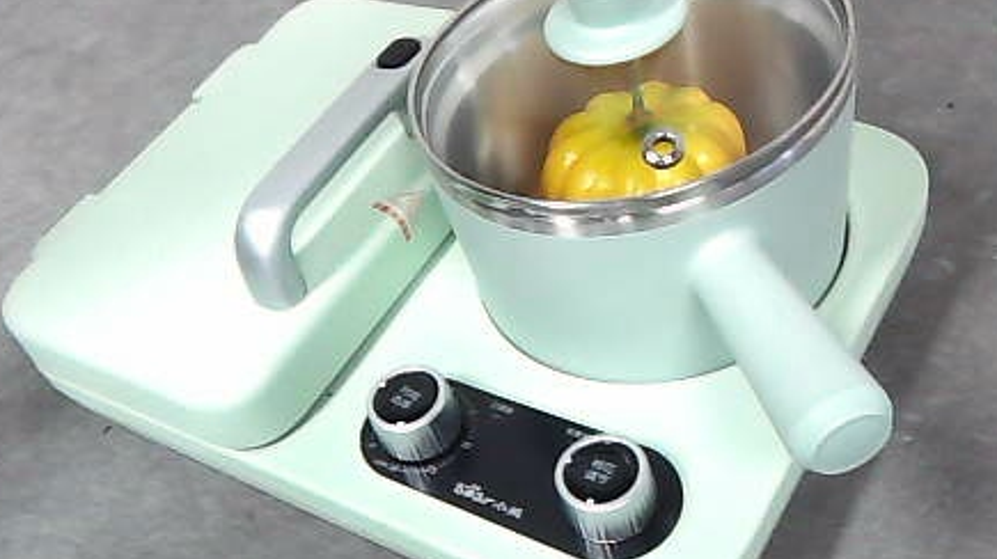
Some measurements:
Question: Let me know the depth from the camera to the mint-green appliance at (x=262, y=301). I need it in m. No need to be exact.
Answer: I'd say 0.42 m.

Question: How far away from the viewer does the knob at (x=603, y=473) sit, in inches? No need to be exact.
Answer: I'd say 14 in.

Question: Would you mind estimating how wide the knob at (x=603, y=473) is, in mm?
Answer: Somewhere near 32 mm.

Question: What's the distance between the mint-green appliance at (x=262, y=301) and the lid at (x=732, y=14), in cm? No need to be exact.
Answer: It comes to 21 cm.

